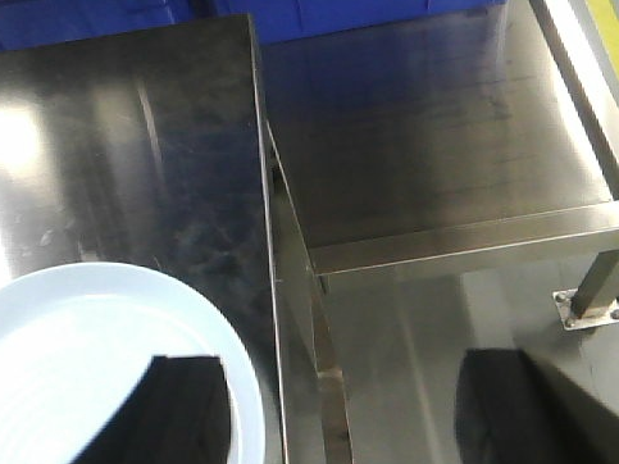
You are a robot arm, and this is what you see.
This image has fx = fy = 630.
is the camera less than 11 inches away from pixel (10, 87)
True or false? False
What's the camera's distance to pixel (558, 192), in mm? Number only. 787
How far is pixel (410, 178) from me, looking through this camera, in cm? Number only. 83.4
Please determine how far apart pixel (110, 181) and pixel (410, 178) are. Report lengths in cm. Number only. 53.2
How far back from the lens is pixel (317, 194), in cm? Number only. 84.5
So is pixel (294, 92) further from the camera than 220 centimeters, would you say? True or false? False
